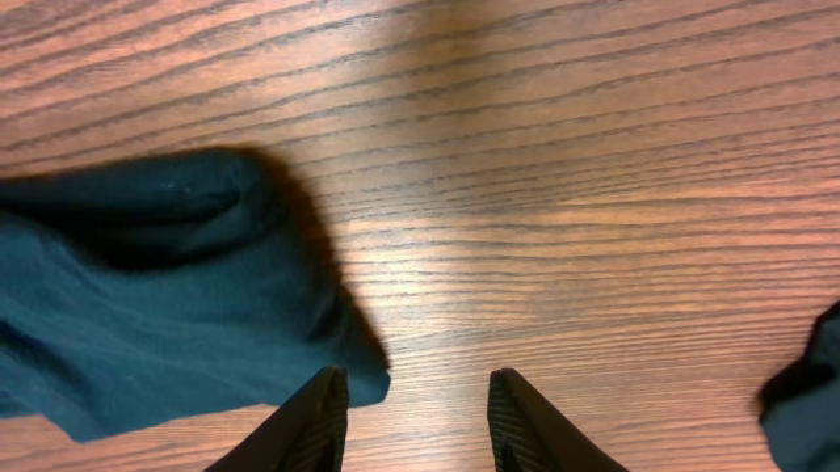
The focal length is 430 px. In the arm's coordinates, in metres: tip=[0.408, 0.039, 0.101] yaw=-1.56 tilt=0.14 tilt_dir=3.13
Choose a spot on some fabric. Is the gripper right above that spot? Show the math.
Fabric: at (801, 395)
Where the gripper would land: (418, 183)
Offset right in the picture ≈ 0.205 m
Offset up in the picture ≈ -0.112 m
Picture right, in the arm's axes = (cos(yaw), sin(yaw)) = (cos(-1.56), sin(-1.56)) = (0.011, -1.000)
Picture up, in the arm's axes = (-sin(yaw), cos(yaw)) = (1.000, 0.011)
Move = offset right * picture right + offset up * picture up = 0.205 * (0.011, -1.000) + (-0.112) * (1.000, 0.011) = (-0.110, -0.206) m
Goal = tip + move = (0.408, 0.039) + (-0.110, -0.206) = (0.298, -0.167) m
Distance to move = sqrt((-0.110)^2 + (-0.206)^2) = 0.234 m
Lined up (within 0.02 m)? 0.234 >= 0.02, so no
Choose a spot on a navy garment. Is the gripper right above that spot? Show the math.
Navy garment: at (176, 314)
Where the gripper would land: (418, 183)
Offset right in the picture ≈ -0.109 m
Offset up in the picture ≈ -0.053 m
Picture right, in the arm's axes = (cos(yaw), sin(yaw)) = (cos(-1.56), sin(-1.56)) = (0.011, -1.000)
Picture up, in the arm's axes = (-sin(yaw), cos(yaw)) = (1.000, 0.011)
Move = offset right * picture right + offset up * picture up = -0.109 * (0.011, -1.000) + (-0.053) * (1.000, 0.011) = (-0.054, 0.108) m
Goal = tip + move = (0.408, 0.039) + (-0.054, 0.108) = (0.354, 0.147) m
Distance to move = sqrt((-0.054)^2 + 0.108^2) = 0.121 m
Lined up (within 0.02 m)? 0.121 >= 0.02, so no
